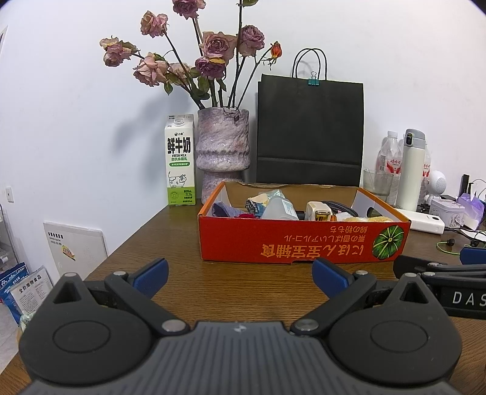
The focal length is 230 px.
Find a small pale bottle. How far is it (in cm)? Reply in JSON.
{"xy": [279, 209], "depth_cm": 34.7}
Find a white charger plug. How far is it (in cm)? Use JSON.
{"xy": [318, 212], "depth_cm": 34.5}
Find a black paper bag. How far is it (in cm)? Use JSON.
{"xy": [309, 133], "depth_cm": 49.4}
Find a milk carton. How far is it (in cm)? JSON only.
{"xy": [179, 159], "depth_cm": 54.6}
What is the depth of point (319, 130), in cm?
48.9
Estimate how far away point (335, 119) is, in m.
0.474
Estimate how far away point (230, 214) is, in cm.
35.2
